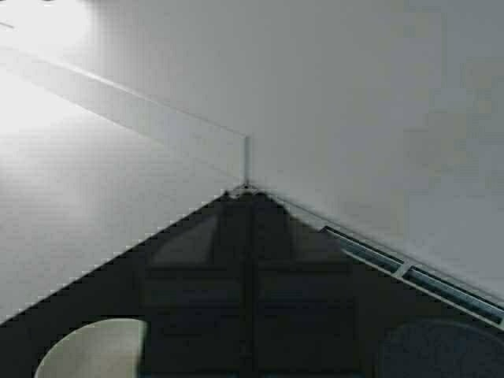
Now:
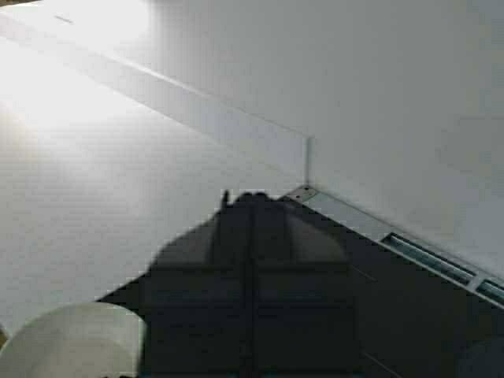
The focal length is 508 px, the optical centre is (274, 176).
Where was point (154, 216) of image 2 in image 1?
[95, 219]
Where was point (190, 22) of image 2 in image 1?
[128, 27]
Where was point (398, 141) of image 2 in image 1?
[328, 137]
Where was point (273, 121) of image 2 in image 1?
[212, 122]
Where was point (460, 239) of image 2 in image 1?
[388, 229]
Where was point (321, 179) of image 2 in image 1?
[260, 177]
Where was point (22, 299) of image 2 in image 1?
out of view
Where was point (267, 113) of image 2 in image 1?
[206, 114]
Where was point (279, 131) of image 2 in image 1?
[219, 131]
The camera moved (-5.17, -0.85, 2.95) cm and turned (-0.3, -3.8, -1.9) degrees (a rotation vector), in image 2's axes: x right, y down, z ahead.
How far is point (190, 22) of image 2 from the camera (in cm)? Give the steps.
Match in image 1: (128, 27)
Lens distortion: small
Corrected for the turn = (128, 27) rotated by (0.3, 3.8, 1.9) degrees = (169, 22)
Shift in x = 169 - 190 = -21 px
Pixels from centre = 169 - 274 = -105 px
Depth = (focal length * move right - pixels from centre * move ahead) / shift = (508 * (-5.17) - (-105) * 2.95) / (-21) = (-2626.36 - (-309.75)) / (-21) = -2316.61 / (-21) = 110.3 cm
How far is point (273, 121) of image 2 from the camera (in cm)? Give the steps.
Match in image 1: (212, 122)
Lens distortion: small
Corrected for the turn = (212, 122) rotated by (0.3, 3.8, 1.9) degrees = (248, 118)
Shift in x = 248 - 273 = -25 px
Pixels from centre = 248 - 274 = -26 px
Depth = (focal length * move right - pixels from centre * move ahead) / shift = (508 * (-5.17) - (-26) * 2.95) / (-25) = (-2626.36 - (-76.7)) / (-25) = -2549.66 / (-25) = 102.0 cm
